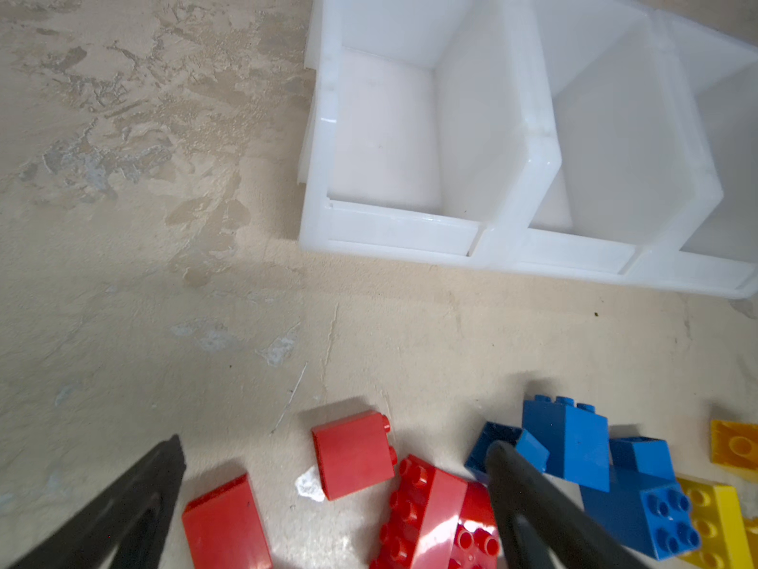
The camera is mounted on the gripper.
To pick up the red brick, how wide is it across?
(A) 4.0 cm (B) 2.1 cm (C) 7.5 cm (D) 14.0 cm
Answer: A
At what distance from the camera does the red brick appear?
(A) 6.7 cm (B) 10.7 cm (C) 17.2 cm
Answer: C
